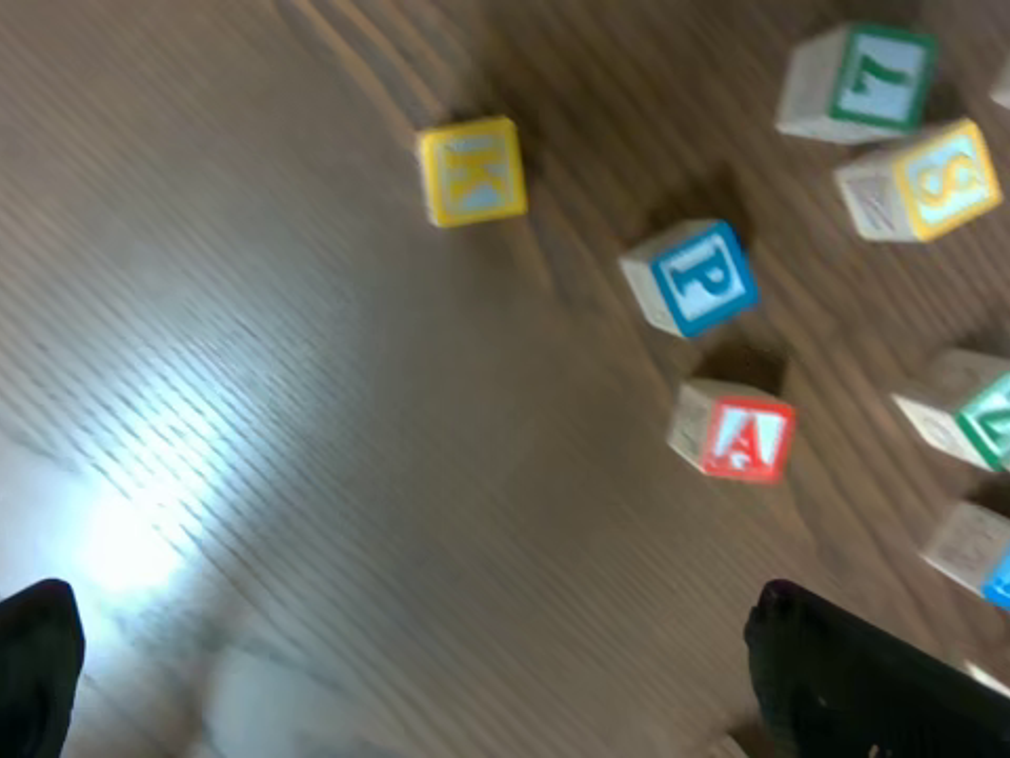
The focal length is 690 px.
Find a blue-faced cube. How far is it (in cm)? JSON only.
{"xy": [687, 270], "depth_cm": 22.9}
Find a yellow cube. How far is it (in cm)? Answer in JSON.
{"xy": [468, 150], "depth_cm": 21.9}
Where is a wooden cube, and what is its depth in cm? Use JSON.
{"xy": [859, 70], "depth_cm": 21.6}
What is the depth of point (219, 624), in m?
0.289
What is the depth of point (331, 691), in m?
0.297
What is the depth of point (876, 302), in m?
0.263
